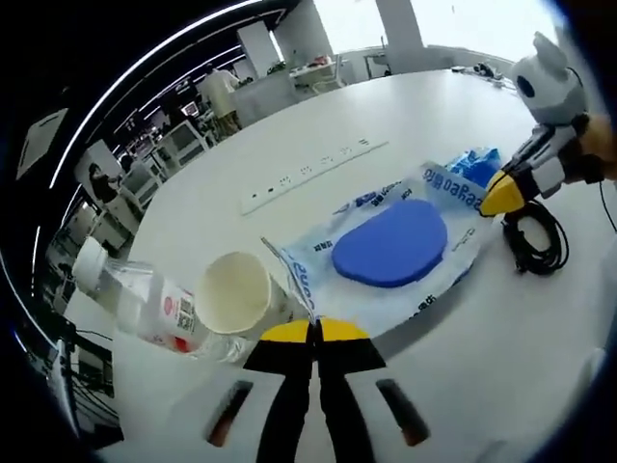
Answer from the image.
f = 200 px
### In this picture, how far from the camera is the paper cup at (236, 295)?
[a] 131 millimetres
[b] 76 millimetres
a

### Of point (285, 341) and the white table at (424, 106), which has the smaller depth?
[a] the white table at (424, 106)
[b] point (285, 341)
b

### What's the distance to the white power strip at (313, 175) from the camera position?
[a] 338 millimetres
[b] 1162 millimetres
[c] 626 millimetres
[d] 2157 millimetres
a

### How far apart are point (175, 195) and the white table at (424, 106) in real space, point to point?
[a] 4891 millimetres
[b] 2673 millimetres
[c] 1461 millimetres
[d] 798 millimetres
d

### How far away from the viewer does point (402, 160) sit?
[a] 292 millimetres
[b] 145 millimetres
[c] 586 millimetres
a

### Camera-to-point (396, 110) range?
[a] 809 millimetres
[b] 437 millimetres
b

